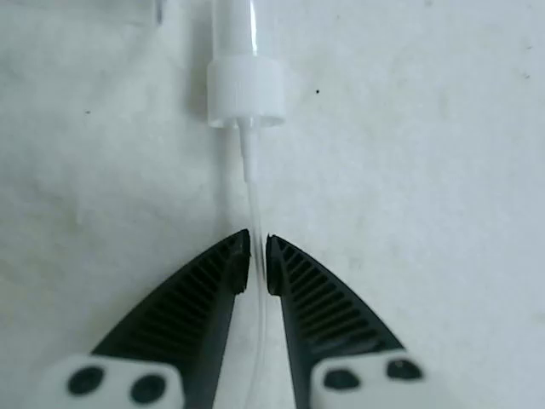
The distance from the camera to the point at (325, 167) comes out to 0.14 m.
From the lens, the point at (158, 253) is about 0.13 m away.
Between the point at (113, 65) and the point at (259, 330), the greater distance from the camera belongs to the point at (259, 330).
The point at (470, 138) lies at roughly 0.16 m from the camera.
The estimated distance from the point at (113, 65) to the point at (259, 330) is 0.10 m.
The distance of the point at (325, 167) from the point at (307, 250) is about 0.03 m.
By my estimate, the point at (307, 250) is 0.14 m from the camera.
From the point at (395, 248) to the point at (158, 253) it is 0.09 m.
